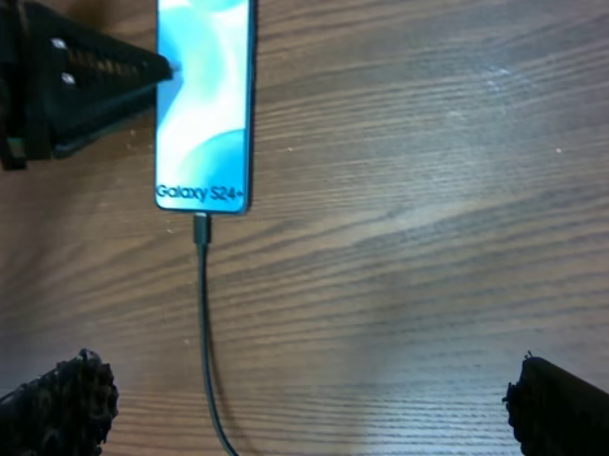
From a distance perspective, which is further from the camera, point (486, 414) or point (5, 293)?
point (5, 293)

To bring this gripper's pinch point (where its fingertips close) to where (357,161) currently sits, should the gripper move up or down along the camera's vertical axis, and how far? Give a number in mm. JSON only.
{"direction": "up", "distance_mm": 76}

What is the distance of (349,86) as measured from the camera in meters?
0.257

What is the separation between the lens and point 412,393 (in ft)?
0.839

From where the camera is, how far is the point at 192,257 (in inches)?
11.98

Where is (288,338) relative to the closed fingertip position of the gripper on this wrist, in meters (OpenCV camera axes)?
(-0.014, 0.041, 0.187)

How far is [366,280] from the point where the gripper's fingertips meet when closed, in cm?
17.0

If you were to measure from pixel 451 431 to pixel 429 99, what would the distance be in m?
0.203

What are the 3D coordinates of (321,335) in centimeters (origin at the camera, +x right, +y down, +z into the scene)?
(1.2, 7.1, 27.4)

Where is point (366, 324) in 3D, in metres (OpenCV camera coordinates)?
(0.040, 0.062, 0.263)

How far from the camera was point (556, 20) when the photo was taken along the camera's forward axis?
21.6 cm

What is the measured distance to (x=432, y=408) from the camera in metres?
0.252

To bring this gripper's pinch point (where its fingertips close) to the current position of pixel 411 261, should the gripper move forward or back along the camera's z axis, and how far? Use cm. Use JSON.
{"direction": "forward", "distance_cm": 15.6}

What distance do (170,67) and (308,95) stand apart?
0.335 feet

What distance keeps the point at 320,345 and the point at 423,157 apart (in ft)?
0.454

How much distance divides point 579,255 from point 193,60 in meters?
0.269

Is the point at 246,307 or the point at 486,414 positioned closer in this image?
the point at 486,414

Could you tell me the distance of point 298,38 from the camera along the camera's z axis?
0.266 metres

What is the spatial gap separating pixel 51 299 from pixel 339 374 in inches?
10.02

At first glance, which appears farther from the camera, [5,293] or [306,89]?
[5,293]

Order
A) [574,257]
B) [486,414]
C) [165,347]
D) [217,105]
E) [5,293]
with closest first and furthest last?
[574,257], [486,414], [217,105], [165,347], [5,293]

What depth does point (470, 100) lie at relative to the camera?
234 millimetres

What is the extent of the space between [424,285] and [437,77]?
0.125 metres

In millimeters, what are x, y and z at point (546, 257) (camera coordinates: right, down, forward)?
(136, 17, 225)

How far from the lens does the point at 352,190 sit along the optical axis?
10.27 inches

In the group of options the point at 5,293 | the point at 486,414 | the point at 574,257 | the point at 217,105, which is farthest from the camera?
the point at 5,293

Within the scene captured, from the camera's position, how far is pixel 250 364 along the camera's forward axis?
0.294 metres
